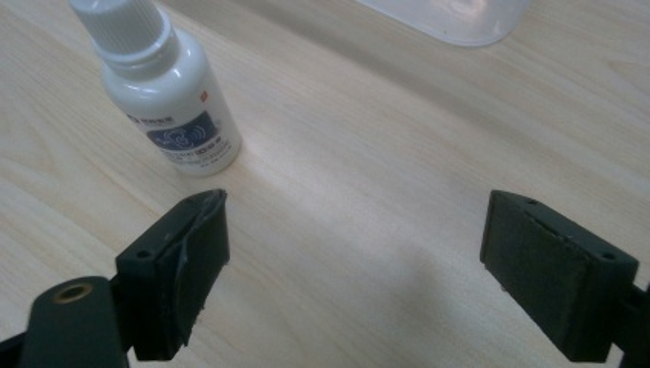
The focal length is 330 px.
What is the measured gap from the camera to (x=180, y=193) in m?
0.135

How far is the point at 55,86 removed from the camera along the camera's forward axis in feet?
0.503

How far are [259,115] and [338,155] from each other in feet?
0.130

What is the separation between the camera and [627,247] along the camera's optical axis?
128mm

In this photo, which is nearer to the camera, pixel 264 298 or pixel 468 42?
pixel 264 298

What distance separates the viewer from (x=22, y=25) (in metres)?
0.167

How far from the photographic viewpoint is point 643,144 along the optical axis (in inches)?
5.68

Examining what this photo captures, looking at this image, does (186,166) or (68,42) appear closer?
(186,166)

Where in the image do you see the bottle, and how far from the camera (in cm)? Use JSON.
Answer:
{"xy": [164, 100], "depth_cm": 9.2}

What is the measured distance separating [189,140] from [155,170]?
40 mm

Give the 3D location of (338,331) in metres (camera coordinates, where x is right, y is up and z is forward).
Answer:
(0.005, -0.052, 0.116)

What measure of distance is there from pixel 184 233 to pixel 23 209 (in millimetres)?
108

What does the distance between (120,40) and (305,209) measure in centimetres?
8.0

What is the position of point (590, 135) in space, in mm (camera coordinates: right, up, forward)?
(118, 21, 146)

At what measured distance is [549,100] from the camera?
152mm

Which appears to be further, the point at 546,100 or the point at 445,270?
the point at 546,100

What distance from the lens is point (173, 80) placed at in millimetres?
91

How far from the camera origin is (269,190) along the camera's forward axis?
5.30 inches
